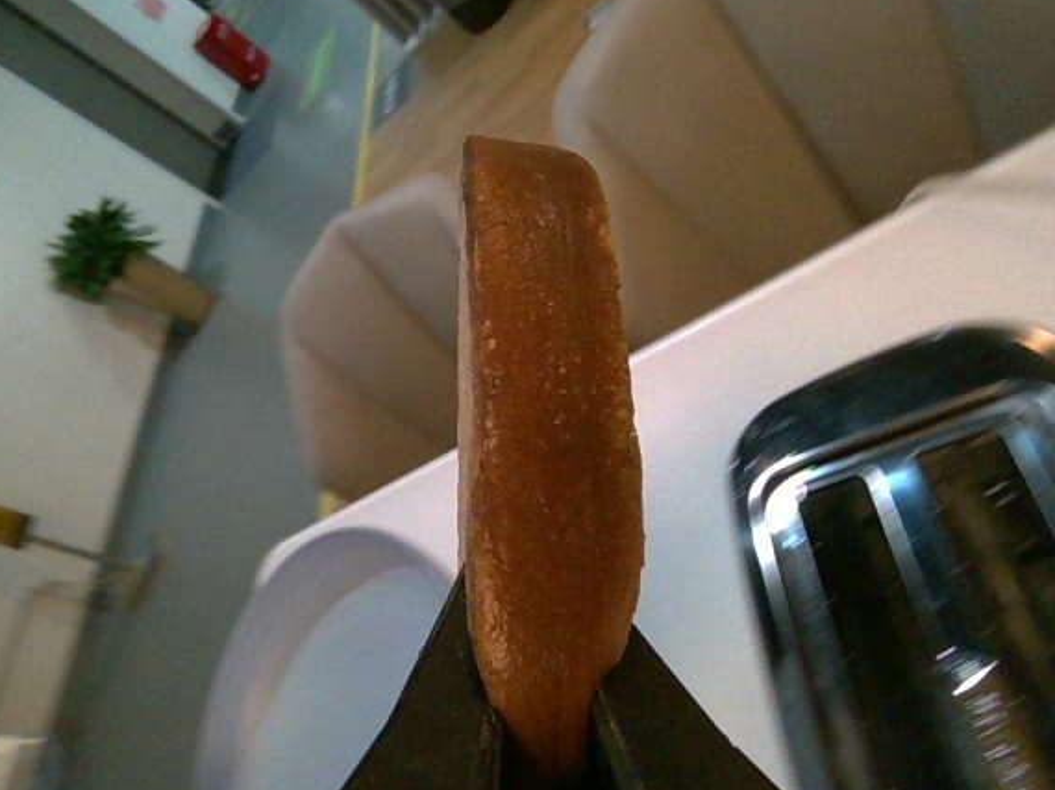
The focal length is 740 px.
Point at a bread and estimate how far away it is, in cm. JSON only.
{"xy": [550, 509], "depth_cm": 7.3}
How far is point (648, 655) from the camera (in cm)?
7.9
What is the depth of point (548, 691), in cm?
6.8
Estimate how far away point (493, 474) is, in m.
0.074
